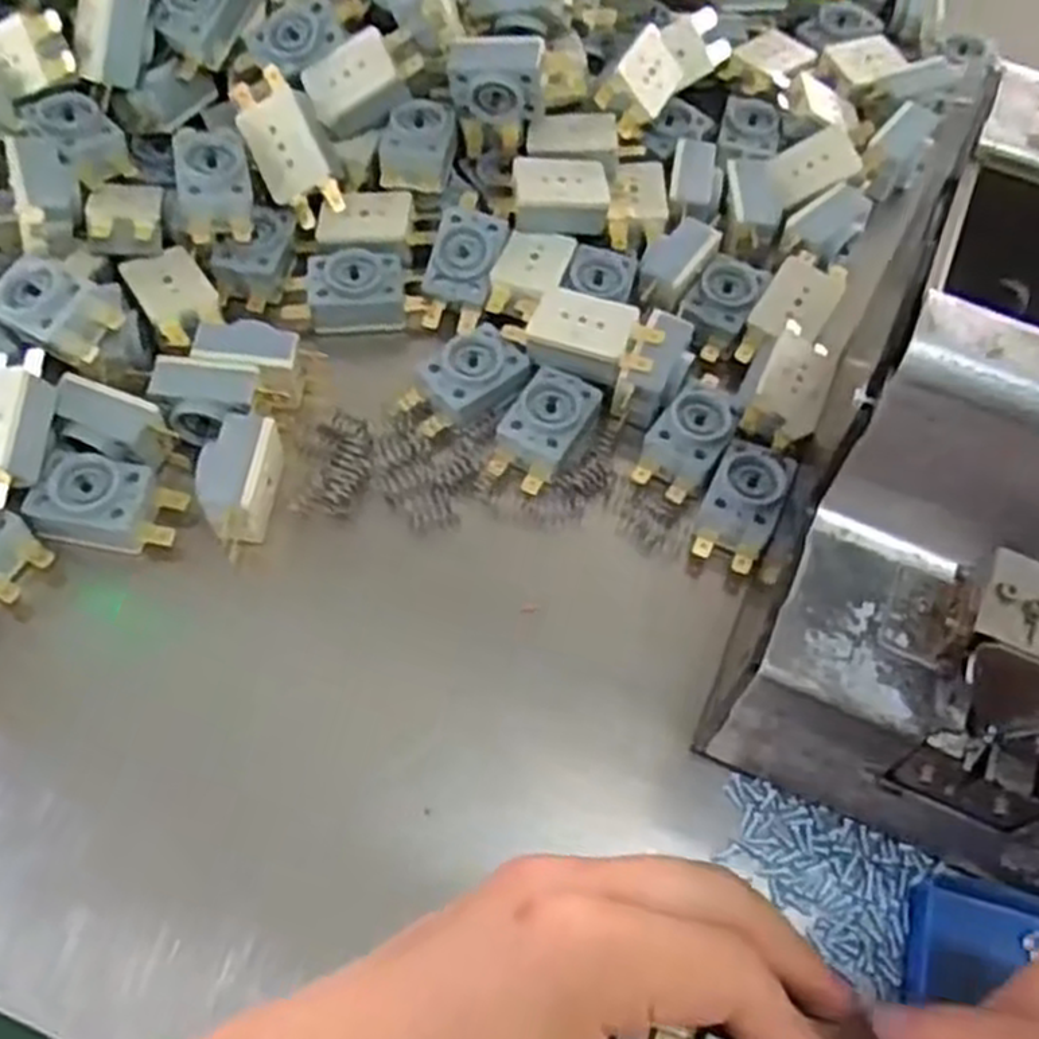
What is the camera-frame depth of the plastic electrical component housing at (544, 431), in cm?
37.8
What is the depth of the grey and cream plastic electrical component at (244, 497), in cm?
35.5
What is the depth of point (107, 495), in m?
0.339
